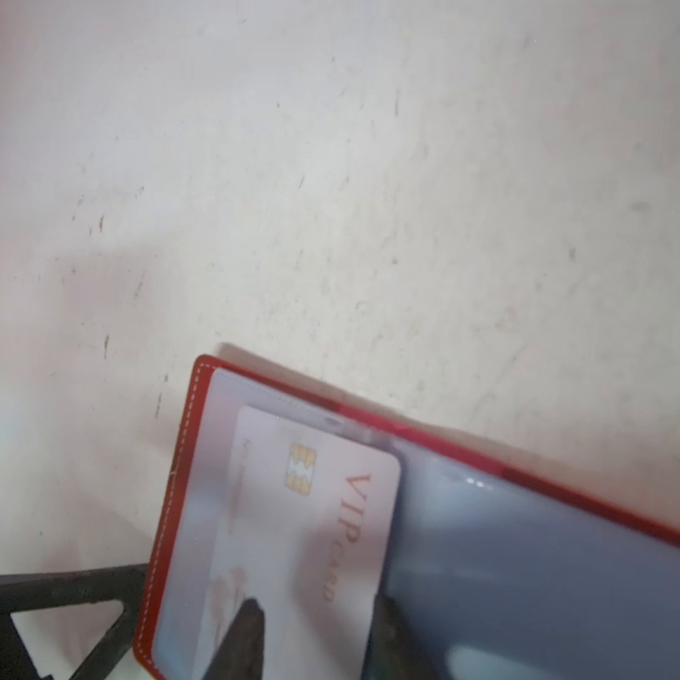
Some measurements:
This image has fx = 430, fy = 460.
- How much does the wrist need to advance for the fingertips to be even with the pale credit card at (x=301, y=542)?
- Approximately 1.9 centimetres
